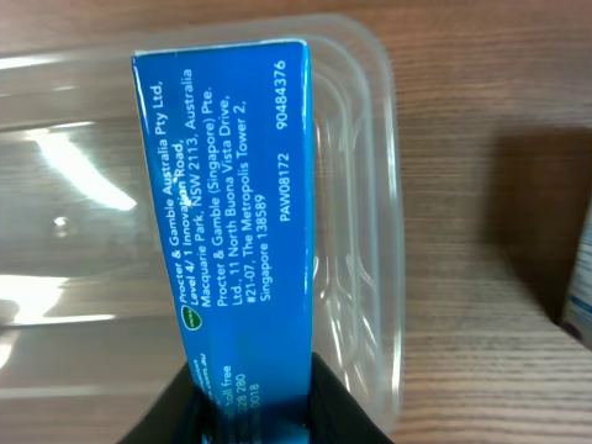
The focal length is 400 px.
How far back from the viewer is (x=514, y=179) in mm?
216

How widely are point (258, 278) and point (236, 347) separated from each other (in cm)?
1.4

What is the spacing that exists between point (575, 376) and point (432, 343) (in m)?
0.082

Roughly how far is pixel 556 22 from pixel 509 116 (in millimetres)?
47

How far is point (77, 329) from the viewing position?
23.1cm

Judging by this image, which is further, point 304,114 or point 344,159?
point 344,159

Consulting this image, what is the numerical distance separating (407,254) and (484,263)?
0.041m

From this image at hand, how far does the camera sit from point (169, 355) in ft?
0.768

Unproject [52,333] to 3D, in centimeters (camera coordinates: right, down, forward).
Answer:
(-14.8, 6.8, 23.1)

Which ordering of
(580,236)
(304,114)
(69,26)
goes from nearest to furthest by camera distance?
(304,114) < (69,26) < (580,236)

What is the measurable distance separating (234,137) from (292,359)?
0.133 feet

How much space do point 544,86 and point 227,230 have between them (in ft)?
0.683

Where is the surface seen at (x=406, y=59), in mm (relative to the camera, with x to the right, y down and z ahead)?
(55, -81, 205)

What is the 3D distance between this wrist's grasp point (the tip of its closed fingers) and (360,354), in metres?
0.152

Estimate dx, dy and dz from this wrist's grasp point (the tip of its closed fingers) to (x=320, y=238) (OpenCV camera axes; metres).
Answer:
(0.021, -0.025, 0.126)

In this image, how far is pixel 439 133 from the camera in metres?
0.211

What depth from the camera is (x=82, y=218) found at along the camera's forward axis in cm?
21.6

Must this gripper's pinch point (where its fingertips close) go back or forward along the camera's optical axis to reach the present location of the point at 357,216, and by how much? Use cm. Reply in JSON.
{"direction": "forward", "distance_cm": 12.4}

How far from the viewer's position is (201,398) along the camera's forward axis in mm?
71

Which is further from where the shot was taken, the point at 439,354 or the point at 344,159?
the point at 439,354

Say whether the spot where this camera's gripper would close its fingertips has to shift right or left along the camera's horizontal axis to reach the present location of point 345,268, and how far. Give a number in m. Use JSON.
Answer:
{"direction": "right", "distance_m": 0.035}

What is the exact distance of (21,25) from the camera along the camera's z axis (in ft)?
0.649

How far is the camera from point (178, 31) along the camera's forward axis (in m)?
0.200

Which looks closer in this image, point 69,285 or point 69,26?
point 69,26

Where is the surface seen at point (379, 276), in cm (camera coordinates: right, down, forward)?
(4.5, 3.0, 22.5)

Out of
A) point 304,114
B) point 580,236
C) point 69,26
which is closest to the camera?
point 304,114

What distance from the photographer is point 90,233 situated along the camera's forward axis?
0.716 ft
